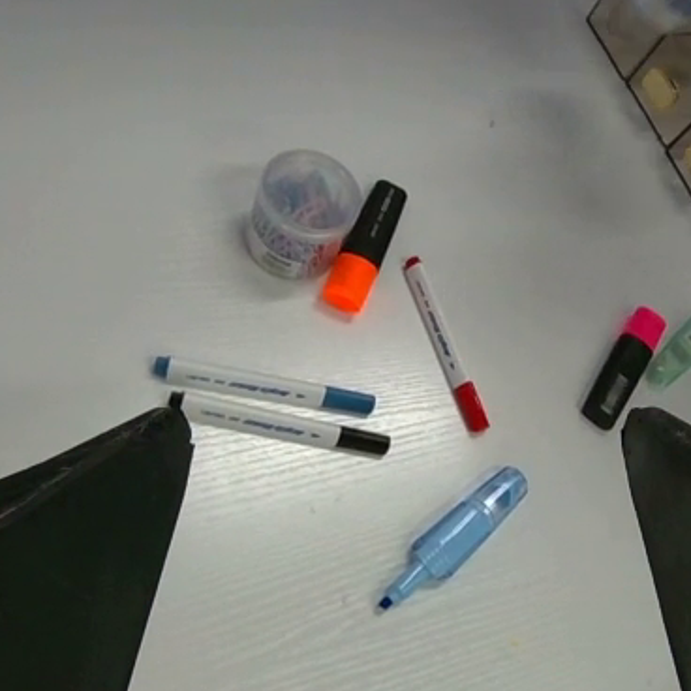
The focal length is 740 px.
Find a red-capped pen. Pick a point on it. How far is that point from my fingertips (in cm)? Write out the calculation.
Where the fingertips would meet: at (404, 421), depth ≈ 14.9 cm
Red-capped pen: at (462, 387), depth ≈ 45.5 cm
Forward = object depth - fingertip depth = 45.5 - 14.9 = 30.6 cm
Right of the fingertips ≈ 2.4 cm
Down from the fingertips ≈ 1.2 cm
Distance = sqrt(forward^2 + right^2 + down^2) = sqrt(30.6^2 + 2.4^2 + 1.2^2) = 30.7 cm
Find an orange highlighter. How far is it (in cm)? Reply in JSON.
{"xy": [355, 269], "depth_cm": 44.9}
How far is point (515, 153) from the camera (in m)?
0.575
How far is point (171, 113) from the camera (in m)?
0.463
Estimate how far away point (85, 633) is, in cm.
10.7
